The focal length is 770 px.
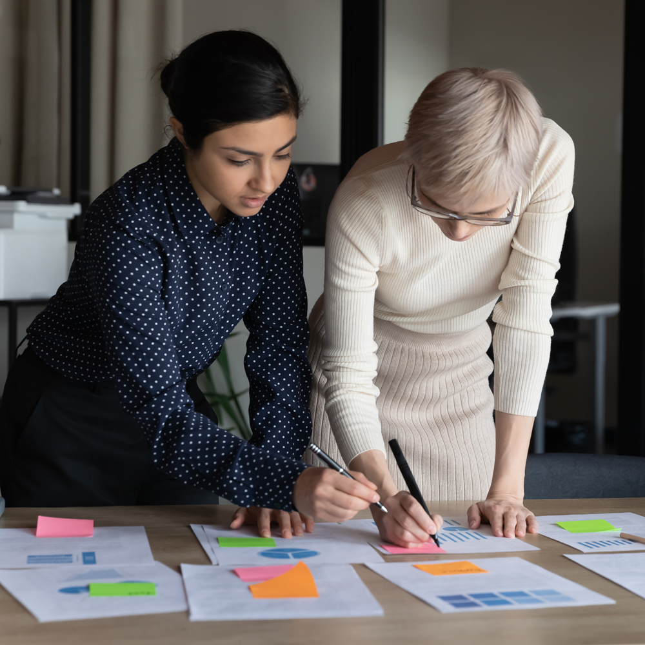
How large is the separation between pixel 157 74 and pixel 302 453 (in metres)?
0.81

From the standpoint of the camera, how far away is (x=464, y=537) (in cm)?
119

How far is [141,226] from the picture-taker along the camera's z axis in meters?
1.19

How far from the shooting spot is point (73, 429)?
1.41 meters

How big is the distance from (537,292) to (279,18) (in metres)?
2.34

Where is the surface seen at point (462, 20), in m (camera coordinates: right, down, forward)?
(0.54, -1.17, 3.01)

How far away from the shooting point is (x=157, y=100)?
3.22 meters

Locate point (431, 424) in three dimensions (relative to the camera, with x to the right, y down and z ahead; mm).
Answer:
(227, 213, 1616)

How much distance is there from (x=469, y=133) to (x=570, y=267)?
6.22 feet

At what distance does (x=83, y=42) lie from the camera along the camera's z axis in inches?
126

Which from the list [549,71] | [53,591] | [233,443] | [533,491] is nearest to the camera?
[53,591]

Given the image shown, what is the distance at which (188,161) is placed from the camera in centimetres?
127

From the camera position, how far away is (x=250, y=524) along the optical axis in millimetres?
1220

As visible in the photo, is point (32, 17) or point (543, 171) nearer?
point (543, 171)

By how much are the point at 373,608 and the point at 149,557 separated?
12.8 inches

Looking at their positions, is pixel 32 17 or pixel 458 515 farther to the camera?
pixel 32 17

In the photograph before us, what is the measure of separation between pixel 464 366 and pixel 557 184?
0.45 m

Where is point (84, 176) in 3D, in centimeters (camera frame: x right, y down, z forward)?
(-100, -61, 326)

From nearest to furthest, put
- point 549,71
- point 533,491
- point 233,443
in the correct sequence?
point 233,443, point 533,491, point 549,71

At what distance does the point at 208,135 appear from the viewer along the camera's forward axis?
1133 mm

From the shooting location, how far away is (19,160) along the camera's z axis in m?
3.27

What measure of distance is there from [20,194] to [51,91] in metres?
0.79

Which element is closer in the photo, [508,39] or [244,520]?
[244,520]
